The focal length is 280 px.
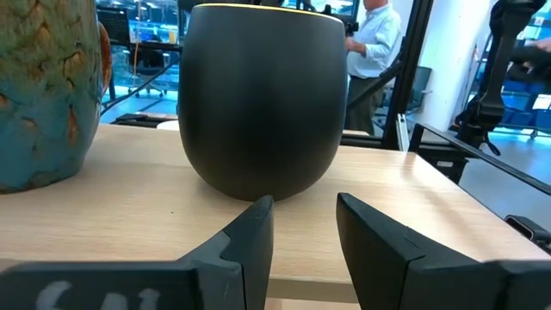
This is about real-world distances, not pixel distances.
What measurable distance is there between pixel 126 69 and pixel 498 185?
14.010ft

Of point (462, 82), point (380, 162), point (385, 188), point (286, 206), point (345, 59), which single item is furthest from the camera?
point (462, 82)

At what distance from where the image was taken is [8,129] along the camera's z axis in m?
0.138

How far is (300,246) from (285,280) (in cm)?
2.5

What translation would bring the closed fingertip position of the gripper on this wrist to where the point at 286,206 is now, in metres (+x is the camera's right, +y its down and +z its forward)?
(-0.005, 0.013, 0.076)

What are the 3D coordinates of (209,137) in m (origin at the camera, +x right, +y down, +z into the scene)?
(-0.038, -0.011, 0.154)

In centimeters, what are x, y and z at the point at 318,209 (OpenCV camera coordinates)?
(2.6, 3.4, 18.4)

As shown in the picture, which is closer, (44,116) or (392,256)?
(392,256)

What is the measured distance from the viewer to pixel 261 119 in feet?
0.472

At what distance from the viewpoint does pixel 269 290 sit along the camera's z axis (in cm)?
12.5

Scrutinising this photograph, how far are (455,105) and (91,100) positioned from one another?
4.862 m

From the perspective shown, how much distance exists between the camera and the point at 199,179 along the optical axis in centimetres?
20.5

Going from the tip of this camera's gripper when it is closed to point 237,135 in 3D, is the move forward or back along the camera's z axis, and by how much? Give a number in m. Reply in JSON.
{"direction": "forward", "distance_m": 0.039}

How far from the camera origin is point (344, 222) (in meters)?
0.094

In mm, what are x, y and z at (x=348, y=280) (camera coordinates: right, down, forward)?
(32, 56, 128)

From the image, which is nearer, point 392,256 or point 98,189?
point 392,256

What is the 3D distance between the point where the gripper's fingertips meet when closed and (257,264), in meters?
0.042

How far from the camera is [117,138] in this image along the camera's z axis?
0.877 ft

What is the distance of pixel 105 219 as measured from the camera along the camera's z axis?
0.149m

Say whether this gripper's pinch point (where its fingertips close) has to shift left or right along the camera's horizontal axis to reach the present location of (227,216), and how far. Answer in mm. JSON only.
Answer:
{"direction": "left", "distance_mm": 40}

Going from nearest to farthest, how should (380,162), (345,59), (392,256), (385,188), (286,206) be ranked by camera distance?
1. (392,256)
2. (345,59)
3. (286,206)
4. (385,188)
5. (380,162)

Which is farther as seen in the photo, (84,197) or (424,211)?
(424,211)

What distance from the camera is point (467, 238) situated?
0.555 feet

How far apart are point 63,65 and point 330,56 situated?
0.142m

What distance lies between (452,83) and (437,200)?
15.408ft

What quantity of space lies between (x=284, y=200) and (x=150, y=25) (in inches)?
169.81

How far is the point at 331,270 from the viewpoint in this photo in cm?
13.3
